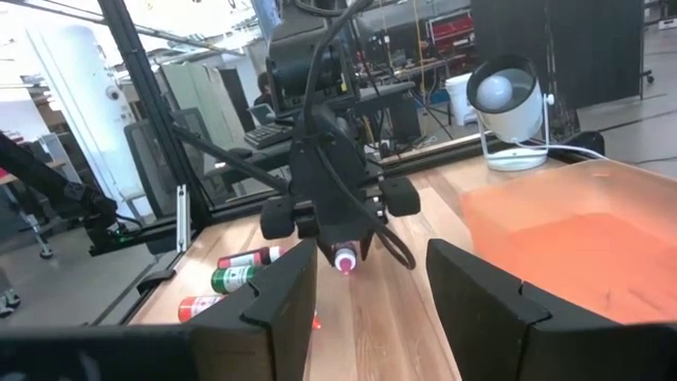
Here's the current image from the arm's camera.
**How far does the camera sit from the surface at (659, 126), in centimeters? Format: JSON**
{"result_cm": 279.3}

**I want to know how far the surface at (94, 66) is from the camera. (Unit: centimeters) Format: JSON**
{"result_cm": 352.7}

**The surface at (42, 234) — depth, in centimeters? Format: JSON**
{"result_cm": 371.8}

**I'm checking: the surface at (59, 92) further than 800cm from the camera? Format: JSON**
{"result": false}

